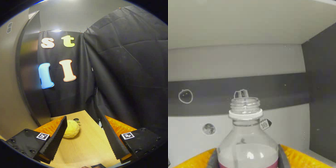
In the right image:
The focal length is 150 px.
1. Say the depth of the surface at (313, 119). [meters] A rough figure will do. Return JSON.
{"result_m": 0.45}
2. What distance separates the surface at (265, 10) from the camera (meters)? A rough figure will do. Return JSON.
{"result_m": 0.24}
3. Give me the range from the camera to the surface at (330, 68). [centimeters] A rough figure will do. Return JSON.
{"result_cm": 36}
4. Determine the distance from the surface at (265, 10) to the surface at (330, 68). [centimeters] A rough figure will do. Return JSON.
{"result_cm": 25}
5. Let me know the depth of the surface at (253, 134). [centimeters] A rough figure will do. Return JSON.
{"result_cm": 13}
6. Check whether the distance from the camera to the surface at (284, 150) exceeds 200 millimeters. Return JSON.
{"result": false}
